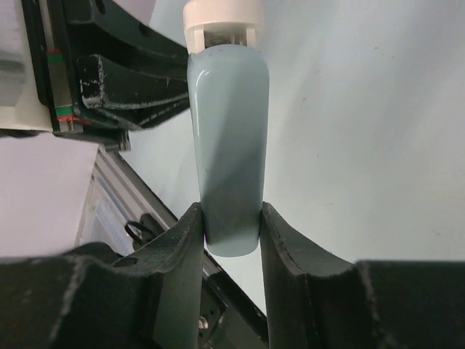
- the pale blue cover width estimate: 29 millimeters
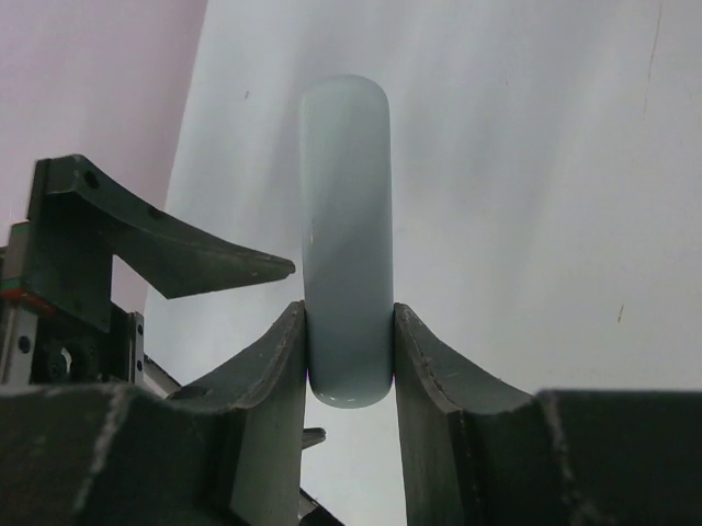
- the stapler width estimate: 28 millimeters
